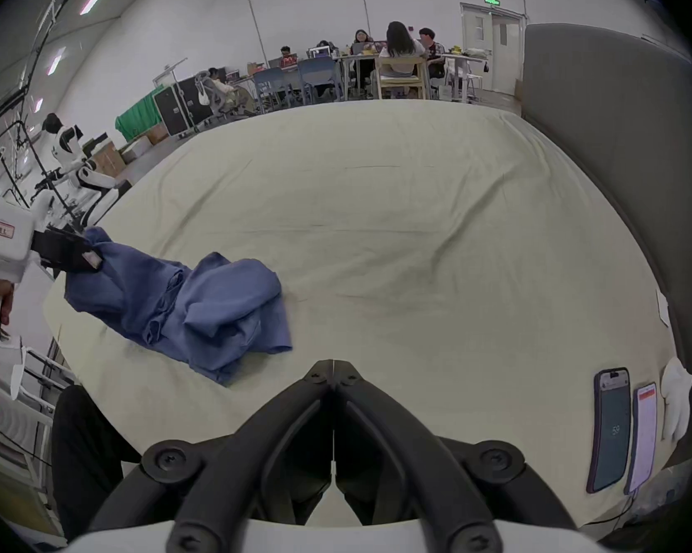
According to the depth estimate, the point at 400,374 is 23.5 cm from the camera.
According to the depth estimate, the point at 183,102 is 327.1 cm from the camera.
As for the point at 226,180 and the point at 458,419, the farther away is the point at 226,180.
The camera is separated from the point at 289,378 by 24.6 cm.
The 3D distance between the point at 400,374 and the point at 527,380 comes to 15.3 cm.
